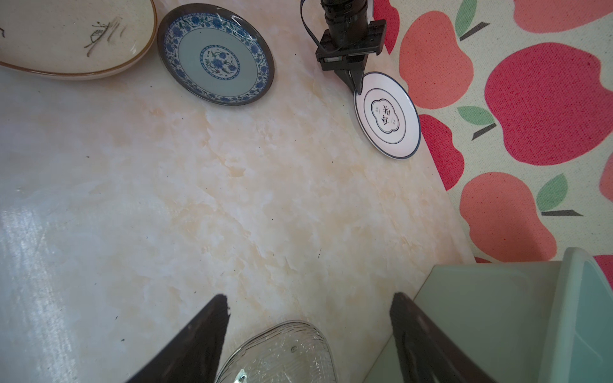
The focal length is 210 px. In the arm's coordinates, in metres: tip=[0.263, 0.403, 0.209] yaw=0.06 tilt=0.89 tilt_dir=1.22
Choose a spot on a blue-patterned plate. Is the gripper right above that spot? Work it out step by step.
Blue-patterned plate: at (215, 55)
Going straight down, the gripper lands at: (236, 276)
Gap right in the image ≈ -0.058 m
Gap up in the image ≈ 0.283 m
Image right, in the arm's axes = (cos(yaw), sin(yaw)) = (cos(0.06), sin(0.06)) = (0.998, 0.060)
Image up, in the arm's axes = (-sin(yaw), cos(yaw)) = (-0.060, 0.998)
Move = gap right × image right + gap up × image up = -0.058 × (0.998, 0.060) + 0.283 × (-0.060, 0.998) = (-0.075, 0.279) m
New position = tip + move = (0.263, 0.403) + (-0.075, 0.279) = (0.188, 0.682) m
Distance to move = √((-0.075)² + 0.279²) = 0.289 m
Lined up (within 0.02 m)? 0.289 ≥ 0.02, so no
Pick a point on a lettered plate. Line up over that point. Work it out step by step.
Lettered plate: at (388, 118)
Going straight down, the gripper lands at: (236, 276)
Gap right in the image ≈ 0.276 m
Gap up in the image ≈ 0.277 m
Image right, in the arm's axes = (cos(yaw), sin(yaw)) = (cos(0.06), sin(0.06)) = (0.998, 0.060)
Image up, in the arm's axes = (-sin(yaw), cos(yaw)) = (-0.060, 0.998)
Move = gap right × image right + gap up × image up = 0.276 × (0.998, 0.060) + 0.277 × (-0.060, 0.998) = (0.259, 0.293) m
New position = tip + move = (0.263, 0.403) + (0.259, 0.293) = (0.522, 0.696) m
Distance to move = √(0.259² + 0.293²) = 0.391 m
Lined up before moving (within 0.02 m)? 0.391 ≥ 0.02, so no
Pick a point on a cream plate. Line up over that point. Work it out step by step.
Cream plate: at (62, 39)
Going straight down, the gripper lands at: (236, 276)
Gap right in the image ≈ -0.205 m
Gap up in the image ≈ 0.232 m
Image right, in the arm's axes = (cos(yaw), sin(yaw)) = (cos(0.06), sin(0.06)) = (0.998, 0.060)
Image up, in the arm's axes = (-sin(yaw), cos(yaw)) = (-0.060, 0.998)
Move = gap right × image right + gap up × image up = -0.205 × (0.998, 0.060) + 0.232 × (-0.060, 0.998) = (-0.219, 0.219) m
New position = tip + move = (0.263, 0.403) + (-0.219, 0.219) = (0.044, 0.622) m
Distance to move = √((-0.219)² + 0.219²) = 0.310 m
Lined up before moving (within 0.02 m)? 0.310 ≥ 0.02, so no
